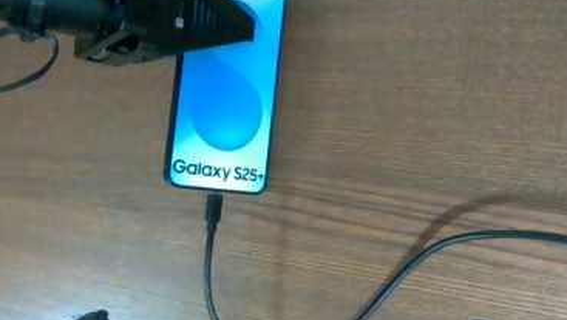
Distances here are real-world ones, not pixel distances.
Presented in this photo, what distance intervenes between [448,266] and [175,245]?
0.669 ft

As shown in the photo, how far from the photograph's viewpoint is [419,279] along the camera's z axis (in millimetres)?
317

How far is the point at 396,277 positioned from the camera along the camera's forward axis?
321 mm

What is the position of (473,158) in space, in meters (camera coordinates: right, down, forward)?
(0.120, -0.001, 0.313)

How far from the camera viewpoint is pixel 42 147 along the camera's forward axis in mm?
461

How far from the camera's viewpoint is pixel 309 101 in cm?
36.2

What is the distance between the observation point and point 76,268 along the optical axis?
42.8 centimetres

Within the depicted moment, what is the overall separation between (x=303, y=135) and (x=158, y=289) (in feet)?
0.546

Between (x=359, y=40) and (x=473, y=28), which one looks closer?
(x=473, y=28)

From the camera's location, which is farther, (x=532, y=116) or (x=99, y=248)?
(x=99, y=248)

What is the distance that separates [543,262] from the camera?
291 millimetres

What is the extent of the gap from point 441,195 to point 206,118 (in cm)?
15.8

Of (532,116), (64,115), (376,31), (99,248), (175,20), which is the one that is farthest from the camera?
(64,115)

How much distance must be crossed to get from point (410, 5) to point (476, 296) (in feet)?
0.640

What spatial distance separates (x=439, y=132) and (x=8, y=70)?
41.3 cm

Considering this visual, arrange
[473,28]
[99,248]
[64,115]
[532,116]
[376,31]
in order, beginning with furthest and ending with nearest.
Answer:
[64,115] → [99,248] → [376,31] → [473,28] → [532,116]

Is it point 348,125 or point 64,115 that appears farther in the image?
point 64,115

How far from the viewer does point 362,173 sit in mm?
340

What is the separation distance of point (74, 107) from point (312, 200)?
242 mm

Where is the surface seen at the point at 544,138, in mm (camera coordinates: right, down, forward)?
(157, -13, 298)

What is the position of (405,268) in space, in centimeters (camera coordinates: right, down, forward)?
(7.8, 6.9, 31.9)

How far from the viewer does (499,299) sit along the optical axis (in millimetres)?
298

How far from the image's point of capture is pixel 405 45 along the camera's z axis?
1.113ft
